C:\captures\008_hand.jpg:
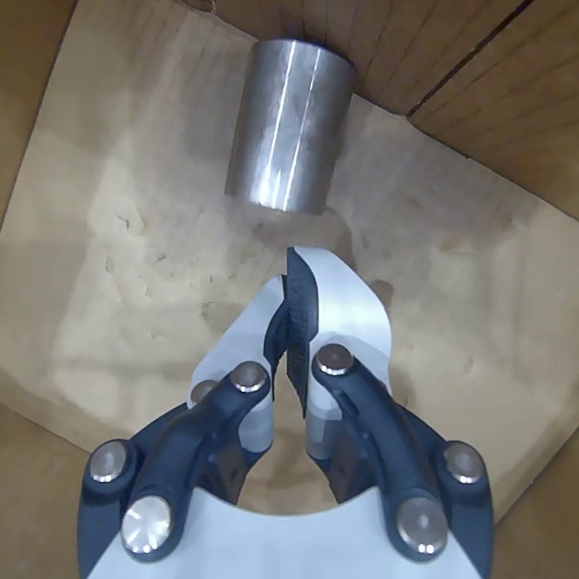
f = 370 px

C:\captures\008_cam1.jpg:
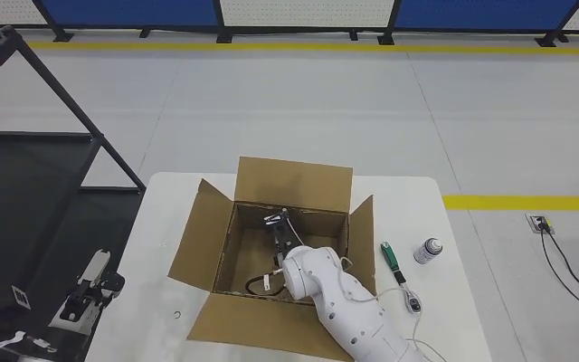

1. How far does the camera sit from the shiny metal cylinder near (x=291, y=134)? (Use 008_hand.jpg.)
4.6 inches.
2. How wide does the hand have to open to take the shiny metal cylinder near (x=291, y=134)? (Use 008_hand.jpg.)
1.4 inches.
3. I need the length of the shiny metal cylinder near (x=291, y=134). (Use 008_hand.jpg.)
2.1 inches.
